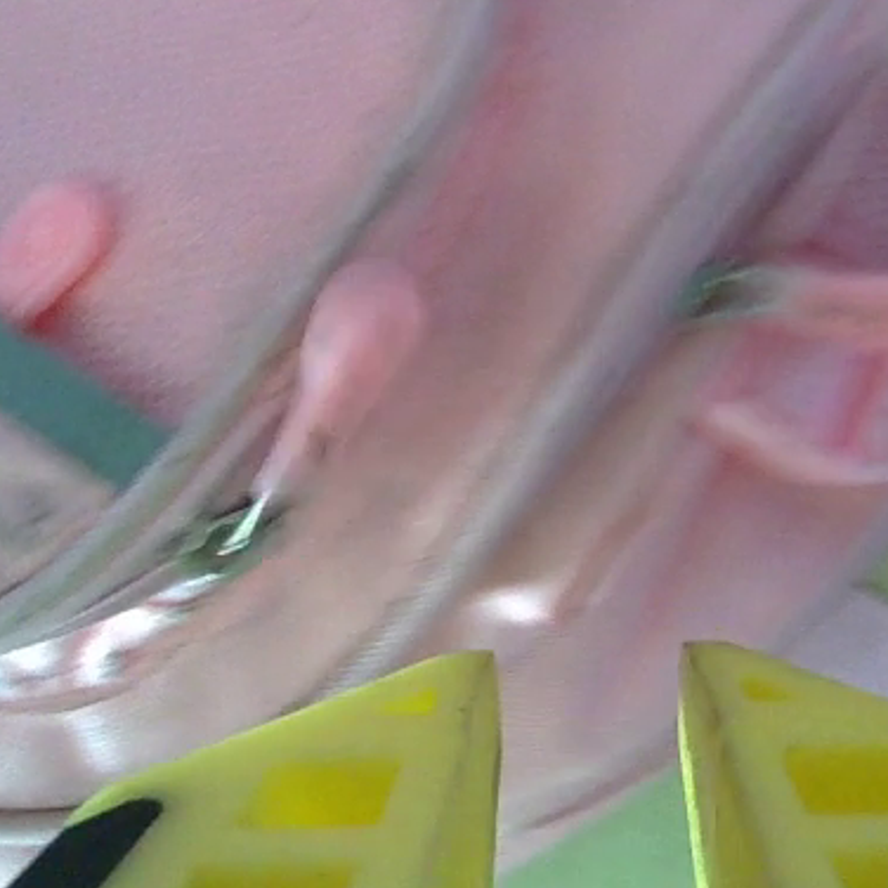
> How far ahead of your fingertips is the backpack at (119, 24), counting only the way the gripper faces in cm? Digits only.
9.3
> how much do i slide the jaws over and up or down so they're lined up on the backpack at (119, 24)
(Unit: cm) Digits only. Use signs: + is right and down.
[-7.8, -5.4]
